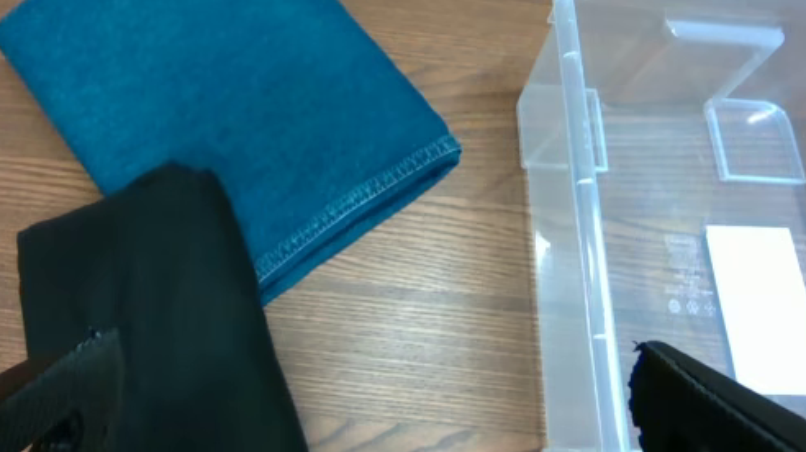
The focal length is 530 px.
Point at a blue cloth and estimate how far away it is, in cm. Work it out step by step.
Location: (187, 49)
Endpoints: (108, 193), (337, 2)
Apparent span = sqrt((337 - 108)^2 + (193 - 2)^2) = 298 px
Physical span ≈ 21.7 cm
Depth = focal length * physical span / apparent span = 530 * 21.7 / 298 = 38.6 cm
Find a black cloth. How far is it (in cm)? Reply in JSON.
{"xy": [133, 266], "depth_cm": 30.6}
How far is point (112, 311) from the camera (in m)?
0.307
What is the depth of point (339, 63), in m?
0.386
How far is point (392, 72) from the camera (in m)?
0.392
